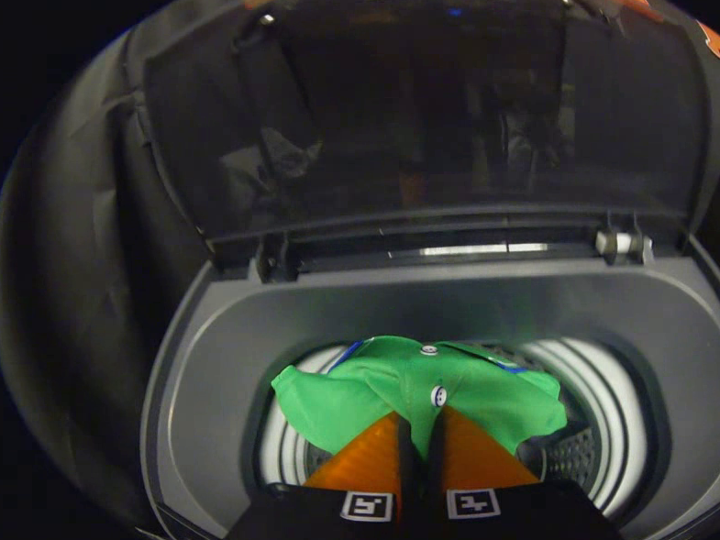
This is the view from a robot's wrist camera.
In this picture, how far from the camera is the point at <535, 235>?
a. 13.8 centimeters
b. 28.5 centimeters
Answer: a
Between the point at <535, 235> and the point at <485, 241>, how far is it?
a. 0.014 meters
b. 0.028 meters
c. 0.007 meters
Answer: b
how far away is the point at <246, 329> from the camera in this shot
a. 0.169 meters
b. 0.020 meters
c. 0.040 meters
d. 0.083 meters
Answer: a
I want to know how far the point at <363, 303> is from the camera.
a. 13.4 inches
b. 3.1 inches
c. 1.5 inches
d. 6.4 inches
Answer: d
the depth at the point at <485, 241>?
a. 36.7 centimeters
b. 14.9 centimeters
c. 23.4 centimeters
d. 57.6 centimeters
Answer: b
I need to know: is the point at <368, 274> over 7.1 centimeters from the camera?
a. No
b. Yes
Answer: b
